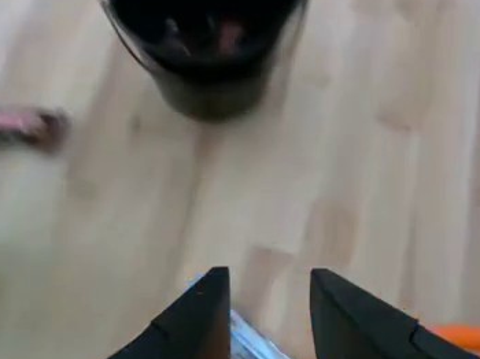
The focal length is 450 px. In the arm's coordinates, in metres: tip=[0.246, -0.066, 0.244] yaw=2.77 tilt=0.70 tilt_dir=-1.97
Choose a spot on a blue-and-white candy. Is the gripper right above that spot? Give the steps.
Blue-and-white candy: at (258, 358)
Spot straight below the gripper: (237, 345)
Error right in the image: about 0.016 m
Error up in the image: about -0.010 m
Image right, in the arm's axes = (cos(yaw), sin(yaw)) = (cos(2.77), sin(2.77)) = (-0.932, 0.363)
Image up, in the arm's axes = (-sin(yaw), cos(yaw)) = (-0.363, -0.932)
Move = error right * image right + error up * image up = 0.016 * (-0.932, 0.363) + (-0.010) * (-0.363, -0.932) = (-0.011, 0.015) m
Goal = tip + move = (0.246, -0.066) + (-0.011, 0.015) = (0.235, -0.051) m
Distance to move = sqrt((-0.011)^2 + 0.015^2) = 0.019 m
Lined up (within 0.02 m)? 0.019 < 0.02, so yes
